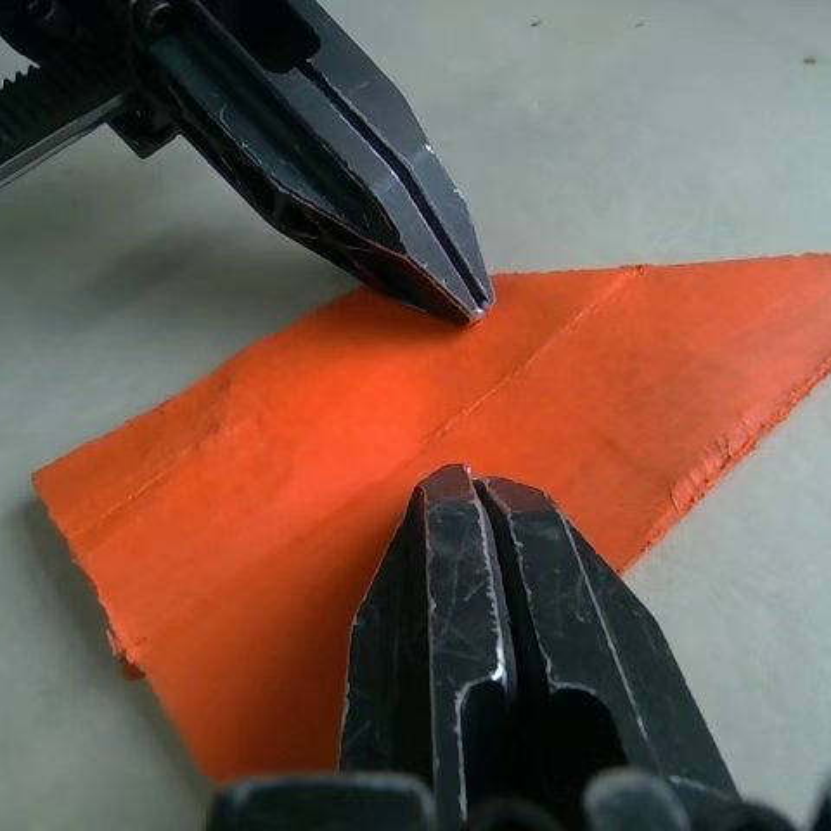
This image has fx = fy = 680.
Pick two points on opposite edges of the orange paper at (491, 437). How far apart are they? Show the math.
Physical size ≈ 14.1 cm
Edges: (121, 655), (803, 256)
Apparent size = sqrt((803 - 121)^2 + (655 - 256)^2) = 790 px
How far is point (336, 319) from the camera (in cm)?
13.6
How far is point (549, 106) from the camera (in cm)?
18.0
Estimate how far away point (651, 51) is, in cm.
18.9
